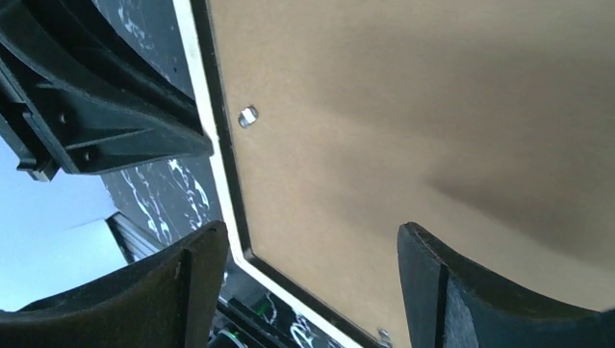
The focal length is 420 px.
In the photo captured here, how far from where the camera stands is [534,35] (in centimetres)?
11.5

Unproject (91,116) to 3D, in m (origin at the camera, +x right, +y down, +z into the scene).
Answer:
(-0.121, -0.033, 0.243)

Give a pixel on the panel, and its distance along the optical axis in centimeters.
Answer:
(463,71), 13.5 centimeters

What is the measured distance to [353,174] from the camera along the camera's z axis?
19.5 centimetres

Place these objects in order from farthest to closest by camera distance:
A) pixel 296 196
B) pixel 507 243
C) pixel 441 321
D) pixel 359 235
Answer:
pixel 296 196
pixel 359 235
pixel 507 243
pixel 441 321

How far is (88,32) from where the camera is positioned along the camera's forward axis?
0.23 metres

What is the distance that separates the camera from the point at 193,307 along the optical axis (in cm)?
11.6

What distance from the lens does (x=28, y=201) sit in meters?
0.56

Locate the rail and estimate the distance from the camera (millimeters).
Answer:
[197,71], 230 millimeters

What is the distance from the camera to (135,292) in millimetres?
84

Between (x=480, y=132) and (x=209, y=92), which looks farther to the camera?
(x=209, y=92)

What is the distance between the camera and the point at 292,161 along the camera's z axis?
22.4 centimetres

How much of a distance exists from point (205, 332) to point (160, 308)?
0.04m

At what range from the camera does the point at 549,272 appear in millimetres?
147

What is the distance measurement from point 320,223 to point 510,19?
147mm

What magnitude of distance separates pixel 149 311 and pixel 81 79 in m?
0.17

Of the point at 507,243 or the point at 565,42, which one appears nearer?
the point at 565,42

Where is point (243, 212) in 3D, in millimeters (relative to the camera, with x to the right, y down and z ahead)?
(-44, 27, 292)

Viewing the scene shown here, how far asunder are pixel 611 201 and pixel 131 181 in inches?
18.48
